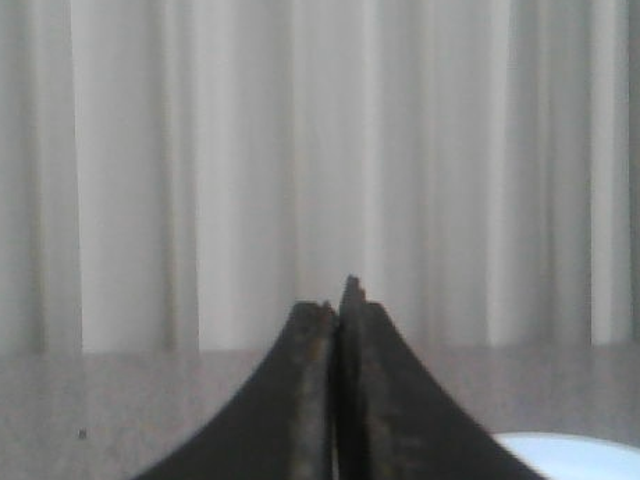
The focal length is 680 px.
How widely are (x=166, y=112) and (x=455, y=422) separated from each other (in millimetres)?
708

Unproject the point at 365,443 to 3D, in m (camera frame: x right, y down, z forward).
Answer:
(0.006, 0.025, 0.085)

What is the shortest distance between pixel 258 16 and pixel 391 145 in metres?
0.197

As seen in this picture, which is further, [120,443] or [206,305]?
[206,305]

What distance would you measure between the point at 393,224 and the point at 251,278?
16.4cm

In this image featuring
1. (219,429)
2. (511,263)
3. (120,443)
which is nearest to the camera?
(219,429)

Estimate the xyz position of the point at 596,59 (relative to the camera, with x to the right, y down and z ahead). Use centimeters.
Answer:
(28.9, -18.9, 70.0)

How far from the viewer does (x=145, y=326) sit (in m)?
0.767

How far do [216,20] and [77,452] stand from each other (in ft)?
1.428

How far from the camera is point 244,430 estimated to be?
0.079m

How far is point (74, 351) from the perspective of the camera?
30.64 inches

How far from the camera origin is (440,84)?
717 millimetres

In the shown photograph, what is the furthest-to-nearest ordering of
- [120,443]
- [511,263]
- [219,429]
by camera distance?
[511,263], [120,443], [219,429]

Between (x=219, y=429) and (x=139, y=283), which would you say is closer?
(x=219, y=429)

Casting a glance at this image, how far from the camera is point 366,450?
0.083 meters

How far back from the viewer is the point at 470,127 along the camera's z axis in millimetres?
716

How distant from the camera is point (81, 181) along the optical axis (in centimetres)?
73.6

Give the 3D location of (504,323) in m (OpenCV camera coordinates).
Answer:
(0.197, 0.089, 0.733)

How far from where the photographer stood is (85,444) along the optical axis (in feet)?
1.703

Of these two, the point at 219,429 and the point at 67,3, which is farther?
the point at 67,3

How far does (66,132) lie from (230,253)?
0.223 m

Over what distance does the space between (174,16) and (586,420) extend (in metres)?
0.562

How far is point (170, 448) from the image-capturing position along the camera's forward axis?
1.649 feet
